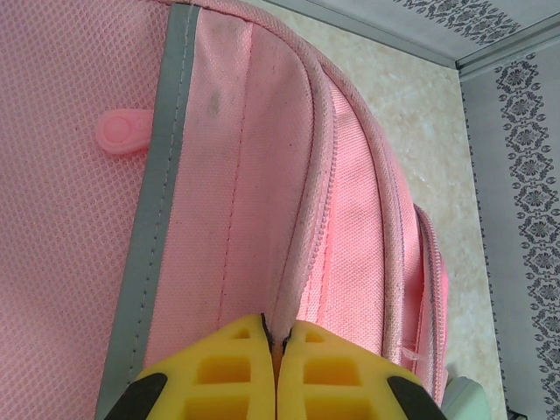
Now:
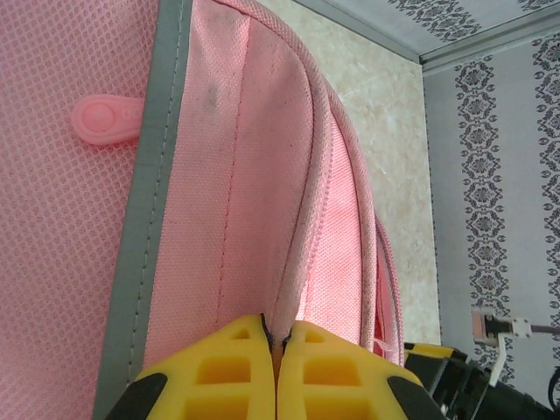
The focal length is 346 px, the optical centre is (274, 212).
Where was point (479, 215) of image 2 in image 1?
[534, 220]
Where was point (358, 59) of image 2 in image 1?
[389, 70]
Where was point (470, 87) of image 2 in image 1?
[513, 87]
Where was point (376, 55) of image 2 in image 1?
[408, 64]
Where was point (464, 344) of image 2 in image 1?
[527, 361]
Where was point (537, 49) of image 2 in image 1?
out of view
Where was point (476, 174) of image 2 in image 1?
[526, 177]
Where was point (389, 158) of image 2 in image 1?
[428, 165]
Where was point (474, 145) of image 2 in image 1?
[522, 147]
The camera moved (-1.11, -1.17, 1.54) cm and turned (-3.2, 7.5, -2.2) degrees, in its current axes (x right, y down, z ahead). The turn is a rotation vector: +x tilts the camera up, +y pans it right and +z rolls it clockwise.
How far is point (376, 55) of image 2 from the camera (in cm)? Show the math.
In image 1: (408, 64)
Lens distortion: small
Without the rotation = (408, 64) rotated by (3.2, -7.5, 2.2) degrees = (367, 52)
Parallax in x = 367 - 376 = -9 px, too small to triangulate
Depth by eye ≈ 57.1 cm
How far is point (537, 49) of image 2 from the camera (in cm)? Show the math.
In image 1: out of view, so can't triangulate
Depth by eye ≈ 61.7 cm
